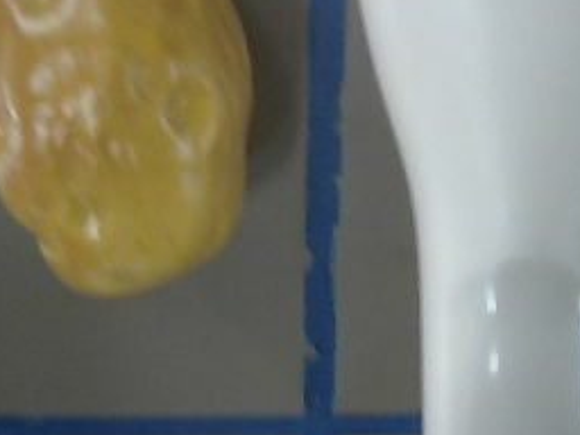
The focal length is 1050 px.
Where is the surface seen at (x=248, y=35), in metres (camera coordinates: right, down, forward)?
(-0.011, -0.048, 0.283)

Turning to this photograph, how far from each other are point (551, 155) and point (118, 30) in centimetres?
14.1

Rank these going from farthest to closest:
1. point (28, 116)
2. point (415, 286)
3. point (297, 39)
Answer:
point (415, 286)
point (297, 39)
point (28, 116)

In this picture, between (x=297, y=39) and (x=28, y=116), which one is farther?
(x=297, y=39)

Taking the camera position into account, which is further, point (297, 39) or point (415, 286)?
point (415, 286)

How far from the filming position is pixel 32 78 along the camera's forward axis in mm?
240

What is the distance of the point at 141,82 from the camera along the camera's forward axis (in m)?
0.240

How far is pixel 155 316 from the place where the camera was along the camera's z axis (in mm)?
322

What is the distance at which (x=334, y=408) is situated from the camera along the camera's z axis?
13.22 inches

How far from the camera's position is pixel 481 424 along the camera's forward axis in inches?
4.85

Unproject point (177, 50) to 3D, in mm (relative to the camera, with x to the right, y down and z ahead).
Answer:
(-24, -37, 240)

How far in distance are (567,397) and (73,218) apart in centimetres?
15.5

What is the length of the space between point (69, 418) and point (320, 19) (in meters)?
0.151

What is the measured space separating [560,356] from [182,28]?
0.144m

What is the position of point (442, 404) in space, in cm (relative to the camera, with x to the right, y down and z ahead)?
(1.9, 2.3, 12.7)

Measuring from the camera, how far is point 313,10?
0.279 m

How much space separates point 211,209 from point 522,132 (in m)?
0.150

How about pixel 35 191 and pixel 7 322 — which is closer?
pixel 35 191

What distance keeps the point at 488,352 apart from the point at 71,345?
0.225m

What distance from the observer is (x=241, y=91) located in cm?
25.5

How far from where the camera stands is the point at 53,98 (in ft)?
0.788

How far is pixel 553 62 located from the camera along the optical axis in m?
0.114

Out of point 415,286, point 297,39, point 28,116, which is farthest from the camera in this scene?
point 415,286
